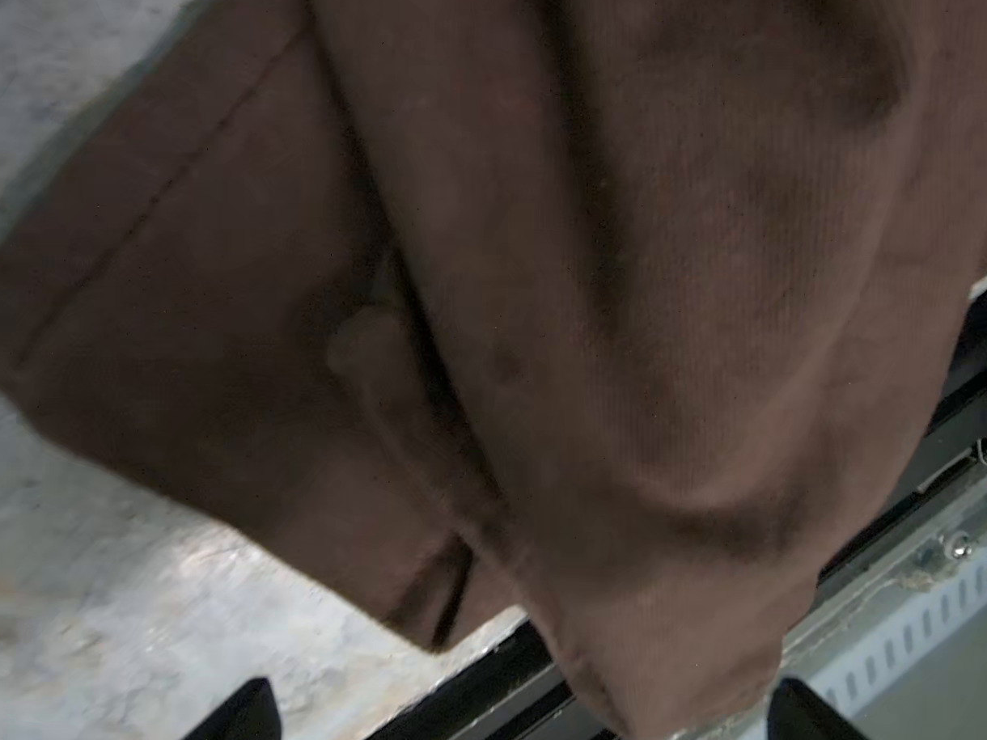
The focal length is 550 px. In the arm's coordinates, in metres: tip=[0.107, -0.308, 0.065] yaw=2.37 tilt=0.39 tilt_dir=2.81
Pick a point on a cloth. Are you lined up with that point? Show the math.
Cloth: pixel (493, 274)
Where the gripper would land: (448, 547)
Offset right in the image ≈ 0.006 m
Offset up in the image ≈ 0.066 m
Image right, in the arm's axes = (cos(yaw), sin(yaw)) = (cos(2.37), sin(2.37)) = (-0.717, 0.697)
Image up, in the arm's axes = (-sin(yaw), cos(yaw)) = (-0.697, -0.717)
Move = offset right · image right + offset up · image up = 0.006 · (-0.717, 0.697) + 0.066 · (-0.697, -0.717) = (-0.050, -0.043) m
Target = tip + move = (0.107, -0.308) + (-0.050, -0.043) = (0.057, -0.351) m
Length of the move = √((-0.050)² + (-0.043)²) = 0.066 m
Lined up (within 0.02 m)? 0.066 ≥ 0.02, so no
